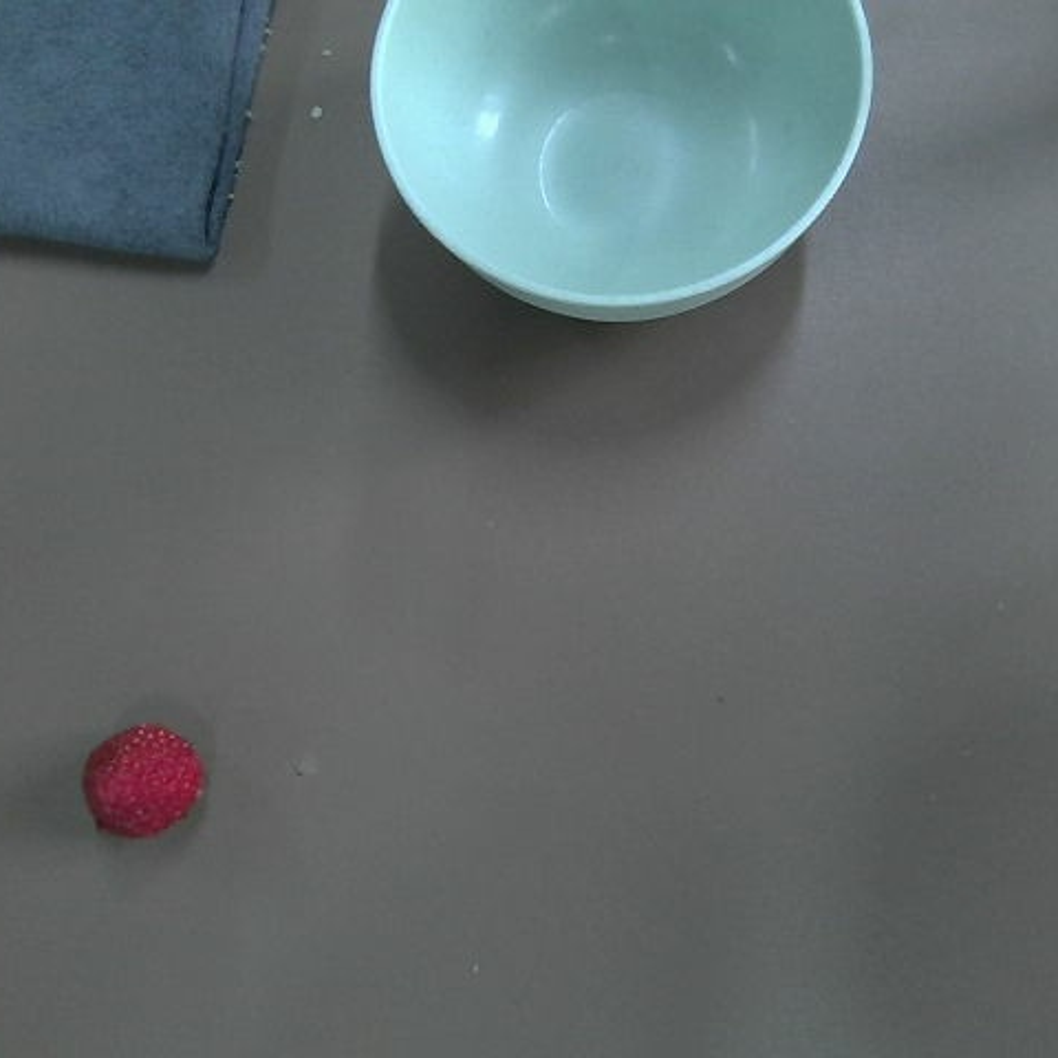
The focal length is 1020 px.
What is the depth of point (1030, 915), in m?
0.288
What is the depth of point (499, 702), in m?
0.304
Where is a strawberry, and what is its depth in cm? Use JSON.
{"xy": [146, 770], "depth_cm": 27.9}
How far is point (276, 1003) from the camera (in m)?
0.293
